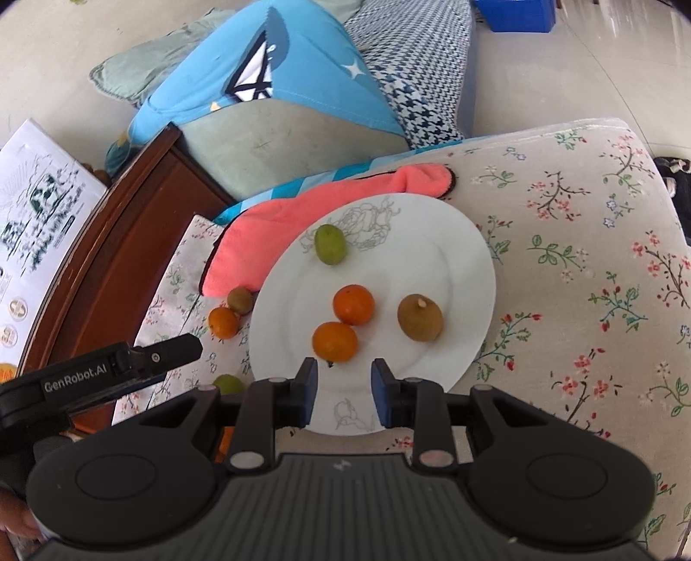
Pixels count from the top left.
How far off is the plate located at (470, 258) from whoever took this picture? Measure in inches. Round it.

8 in.

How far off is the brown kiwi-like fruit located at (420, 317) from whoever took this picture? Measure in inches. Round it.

7 in.

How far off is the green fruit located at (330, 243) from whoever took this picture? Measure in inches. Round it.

11 in.

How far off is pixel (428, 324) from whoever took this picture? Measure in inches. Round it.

7 in.

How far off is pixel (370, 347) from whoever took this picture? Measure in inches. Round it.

9 in.

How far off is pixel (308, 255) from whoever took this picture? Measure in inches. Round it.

12 in.

